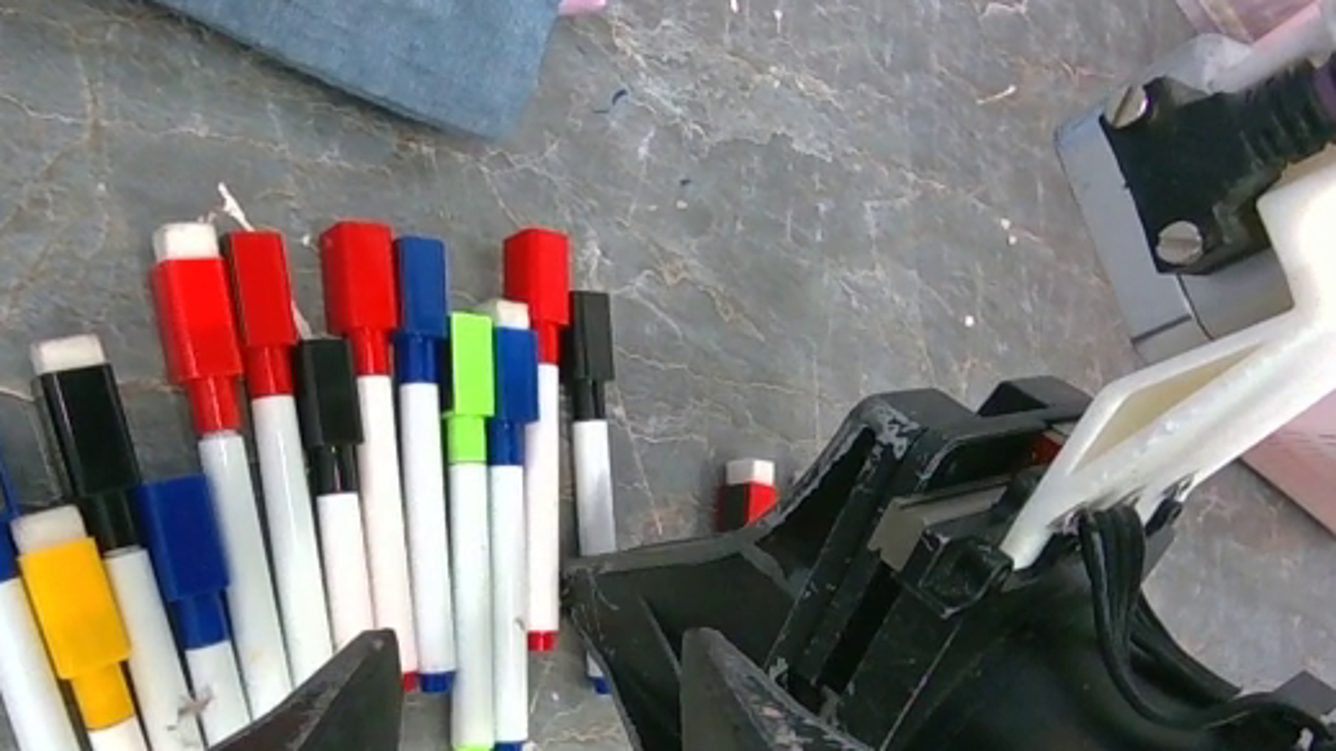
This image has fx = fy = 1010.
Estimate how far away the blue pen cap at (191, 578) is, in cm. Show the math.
Actual size: about 3.3 cm
Edge pixels: (169, 479), (206, 644)
Size in the image = sqrt((206 - 169)^2 + (644 - 479)^2) = 169 px
Depth = focal length * actual size / size in the image = 1010 * 3.3 / 169 = 19.7 cm
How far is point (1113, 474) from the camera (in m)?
0.141
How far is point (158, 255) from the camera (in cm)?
19.8
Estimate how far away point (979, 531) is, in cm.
14.5
